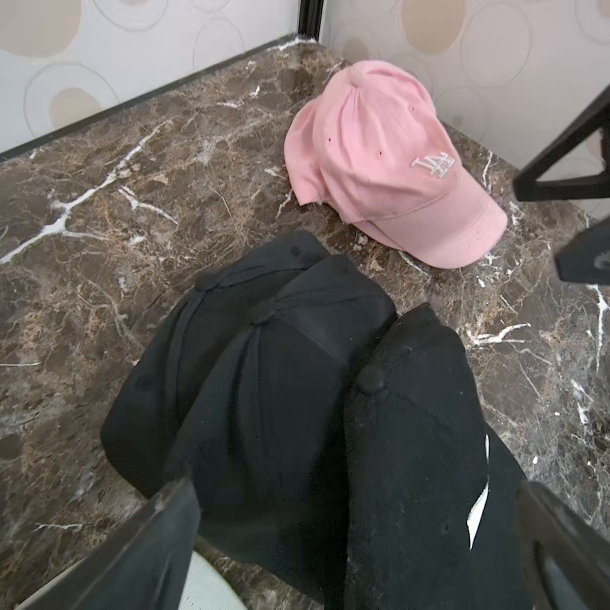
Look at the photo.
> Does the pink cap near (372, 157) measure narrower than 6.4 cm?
No.
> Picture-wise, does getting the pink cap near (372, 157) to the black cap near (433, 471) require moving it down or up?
Down.
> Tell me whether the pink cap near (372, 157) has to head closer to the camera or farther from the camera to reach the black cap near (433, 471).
Closer.
